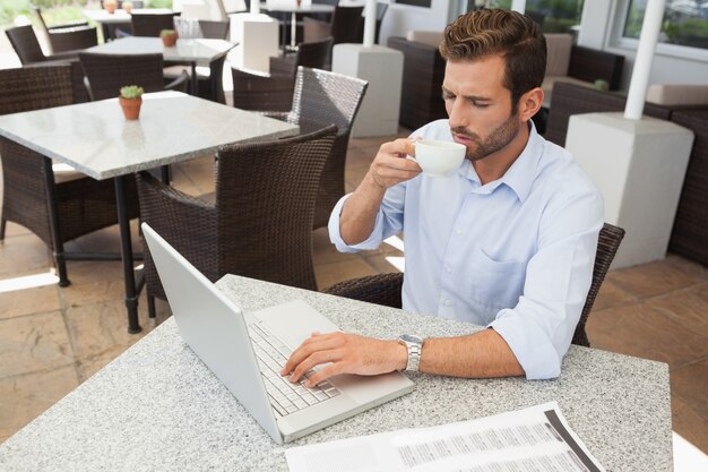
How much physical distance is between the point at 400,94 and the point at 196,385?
17.2ft

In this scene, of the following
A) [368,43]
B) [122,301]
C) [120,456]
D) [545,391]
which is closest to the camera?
[120,456]

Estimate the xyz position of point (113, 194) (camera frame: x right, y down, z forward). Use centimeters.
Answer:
(-117, -20, 313)

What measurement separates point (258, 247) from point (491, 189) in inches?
43.6

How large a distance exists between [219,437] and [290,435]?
11 cm

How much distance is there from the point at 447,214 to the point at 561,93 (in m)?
2.82

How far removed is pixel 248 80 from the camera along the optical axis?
4656 millimetres

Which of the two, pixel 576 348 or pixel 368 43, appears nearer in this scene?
pixel 576 348

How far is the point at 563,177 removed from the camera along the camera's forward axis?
1423mm

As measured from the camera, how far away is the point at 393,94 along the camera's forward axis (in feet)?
18.9

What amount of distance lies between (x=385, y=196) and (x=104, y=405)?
0.93 m

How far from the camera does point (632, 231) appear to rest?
3.43m

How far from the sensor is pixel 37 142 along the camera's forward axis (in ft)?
7.90

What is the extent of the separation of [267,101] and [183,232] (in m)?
2.49

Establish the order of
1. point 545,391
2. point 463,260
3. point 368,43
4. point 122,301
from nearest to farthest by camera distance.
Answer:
point 545,391, point 463,260, point 122,301, point 368,43

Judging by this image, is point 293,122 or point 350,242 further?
point 293,122

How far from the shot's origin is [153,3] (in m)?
9.65

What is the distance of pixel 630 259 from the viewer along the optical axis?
352cm

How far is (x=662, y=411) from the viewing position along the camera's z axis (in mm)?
1078

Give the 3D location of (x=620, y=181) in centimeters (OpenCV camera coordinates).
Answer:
(136, -28, 329)

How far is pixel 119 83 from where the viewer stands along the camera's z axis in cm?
383

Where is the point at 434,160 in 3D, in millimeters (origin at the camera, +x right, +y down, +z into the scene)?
(153, -144, 1216)

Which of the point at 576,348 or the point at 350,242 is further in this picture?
the point at 350,242
